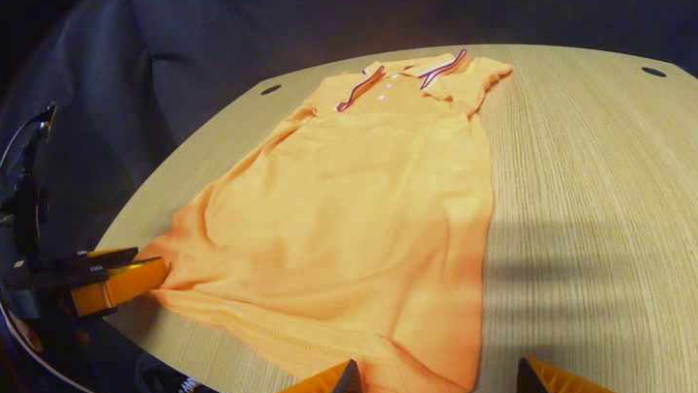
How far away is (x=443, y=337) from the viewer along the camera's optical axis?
13.6 centimetres

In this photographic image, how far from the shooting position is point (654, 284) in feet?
0.349

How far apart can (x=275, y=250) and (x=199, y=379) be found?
0.125m

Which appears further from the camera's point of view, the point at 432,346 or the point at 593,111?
the point at 593,111

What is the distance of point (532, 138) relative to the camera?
24.8 centimetres

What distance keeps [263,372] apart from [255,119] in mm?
475

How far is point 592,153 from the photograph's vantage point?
8.20 inches

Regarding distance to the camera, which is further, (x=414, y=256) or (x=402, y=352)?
(x=414, y=256)

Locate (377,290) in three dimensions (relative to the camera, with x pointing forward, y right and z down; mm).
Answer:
(169, 15, 61)

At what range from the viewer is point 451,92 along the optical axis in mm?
347

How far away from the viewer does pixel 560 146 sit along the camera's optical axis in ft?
0.749

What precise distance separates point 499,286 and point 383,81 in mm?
410

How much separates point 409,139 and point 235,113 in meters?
0.471

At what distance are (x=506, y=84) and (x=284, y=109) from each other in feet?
1.163

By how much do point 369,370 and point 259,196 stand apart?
0.693 ft

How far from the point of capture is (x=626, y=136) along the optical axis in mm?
212

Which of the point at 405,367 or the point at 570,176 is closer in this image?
the point at 405,367

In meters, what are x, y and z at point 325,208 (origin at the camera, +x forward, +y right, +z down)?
(0.250, -0.019, 0.011)

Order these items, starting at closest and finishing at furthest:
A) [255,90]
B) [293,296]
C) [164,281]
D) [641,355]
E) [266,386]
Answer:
[641,355]
[266,386]
[293,296]
[164,281]
[255,90]

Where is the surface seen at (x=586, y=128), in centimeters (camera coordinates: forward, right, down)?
(23.9, 22.8, -8.9)

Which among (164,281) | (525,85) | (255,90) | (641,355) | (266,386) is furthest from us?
(255,90)

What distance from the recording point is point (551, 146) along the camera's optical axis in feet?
0.760

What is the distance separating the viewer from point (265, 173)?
1.067 ft
